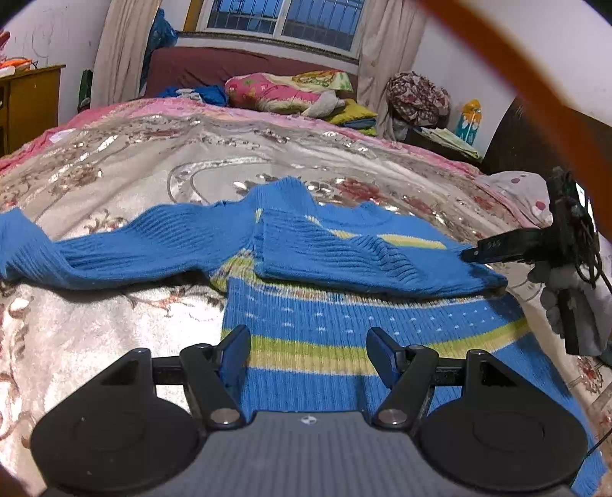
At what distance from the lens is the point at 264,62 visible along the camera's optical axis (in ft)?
5.355

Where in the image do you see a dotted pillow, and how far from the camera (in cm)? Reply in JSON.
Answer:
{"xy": [524, 190], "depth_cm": 78.4}

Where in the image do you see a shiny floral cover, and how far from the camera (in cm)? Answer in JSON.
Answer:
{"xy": [152, 161], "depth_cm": 37.8}

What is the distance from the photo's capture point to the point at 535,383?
0.644 feet

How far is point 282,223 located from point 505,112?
1.742m

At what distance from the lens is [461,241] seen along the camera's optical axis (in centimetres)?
44.2

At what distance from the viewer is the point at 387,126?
190.6 centimetres

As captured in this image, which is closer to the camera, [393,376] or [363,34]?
[393,376]

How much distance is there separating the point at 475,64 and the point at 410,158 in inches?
56.63

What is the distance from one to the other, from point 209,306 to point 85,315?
93mm

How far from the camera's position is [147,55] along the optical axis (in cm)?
143.3

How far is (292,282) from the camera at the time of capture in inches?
8.47

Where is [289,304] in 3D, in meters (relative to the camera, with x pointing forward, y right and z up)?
(0.196, -0.013, -0.027)

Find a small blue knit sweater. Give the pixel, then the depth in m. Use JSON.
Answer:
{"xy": [325, 306], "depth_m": 0.207}

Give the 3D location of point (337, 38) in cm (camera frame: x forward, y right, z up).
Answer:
(177.9, 23.2, 184.7)

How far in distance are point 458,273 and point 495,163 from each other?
144.0 cm

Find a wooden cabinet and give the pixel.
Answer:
(27, 99)

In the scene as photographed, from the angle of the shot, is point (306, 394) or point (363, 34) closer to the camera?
point (306, 394)

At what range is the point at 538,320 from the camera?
29.4 cm

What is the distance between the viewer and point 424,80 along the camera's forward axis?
157.8 cm

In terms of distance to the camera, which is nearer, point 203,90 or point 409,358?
point 409,358
